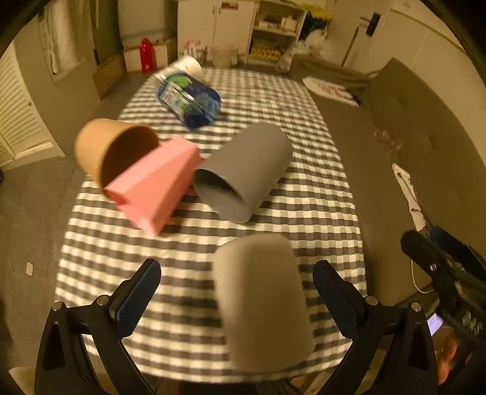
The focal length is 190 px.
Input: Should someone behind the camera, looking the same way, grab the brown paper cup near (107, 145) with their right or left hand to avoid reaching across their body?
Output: left
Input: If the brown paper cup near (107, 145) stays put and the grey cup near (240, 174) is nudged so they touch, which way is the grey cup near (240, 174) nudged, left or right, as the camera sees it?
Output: left
